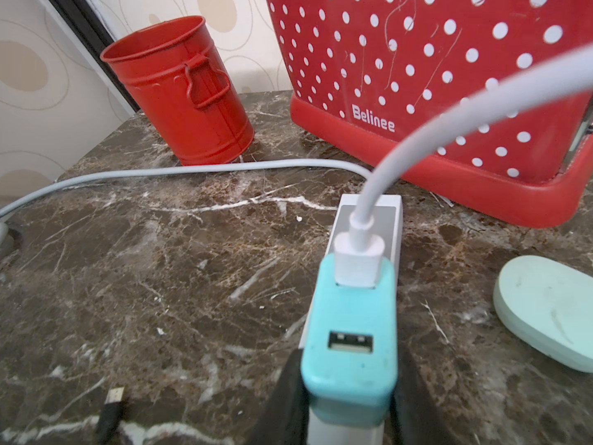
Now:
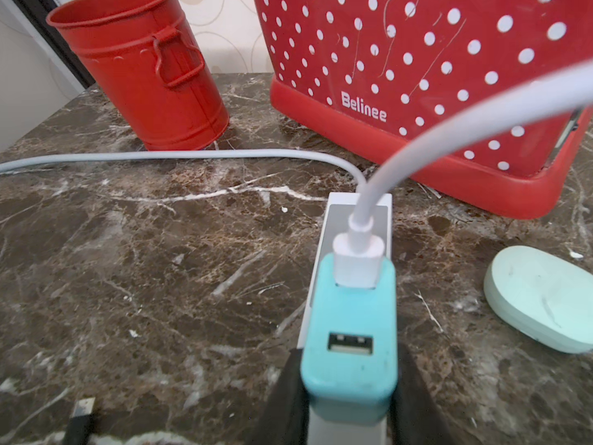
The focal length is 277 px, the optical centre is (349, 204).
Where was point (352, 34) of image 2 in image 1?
[358, 50]
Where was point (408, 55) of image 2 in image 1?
[410, 67]
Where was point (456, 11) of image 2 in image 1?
[451, 22]
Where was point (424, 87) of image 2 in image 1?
[427, 97]
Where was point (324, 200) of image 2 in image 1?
[336, 209]
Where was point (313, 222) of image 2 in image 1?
[325, 231]
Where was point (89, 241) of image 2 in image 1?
[130, 247]
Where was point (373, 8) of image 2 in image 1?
[375, 25]
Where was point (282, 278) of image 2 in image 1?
[293, 284]
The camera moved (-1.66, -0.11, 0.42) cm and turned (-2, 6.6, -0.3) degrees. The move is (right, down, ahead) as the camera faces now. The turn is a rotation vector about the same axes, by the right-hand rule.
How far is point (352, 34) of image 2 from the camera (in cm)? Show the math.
In image 1: (358, 50)
Lens distortion: small, but non-square pixels can throw off triangulation
Depth ≈ 17.9 cm
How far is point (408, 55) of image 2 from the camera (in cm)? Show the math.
In image 1: (410, 67)
Lens distortion: small, but non-square pixels can throw off triangulation
Depth ≈ 16.4 cm
